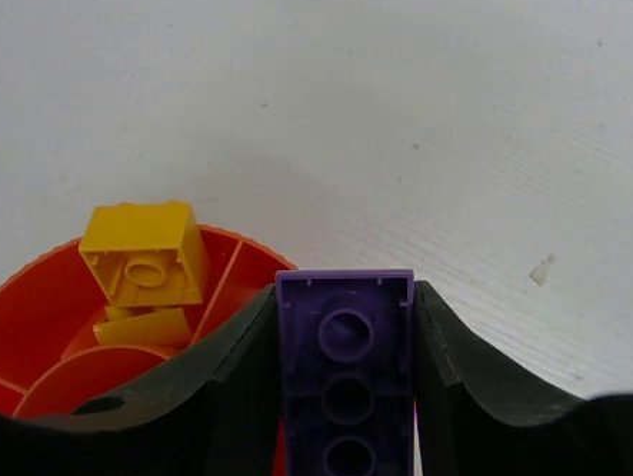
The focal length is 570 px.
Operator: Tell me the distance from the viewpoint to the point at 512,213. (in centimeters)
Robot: 29.1
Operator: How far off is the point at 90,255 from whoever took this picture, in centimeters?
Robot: 18.4
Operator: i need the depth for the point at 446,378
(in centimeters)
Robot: 8.3
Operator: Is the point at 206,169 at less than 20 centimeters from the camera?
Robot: no
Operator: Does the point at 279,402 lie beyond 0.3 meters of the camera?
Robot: no
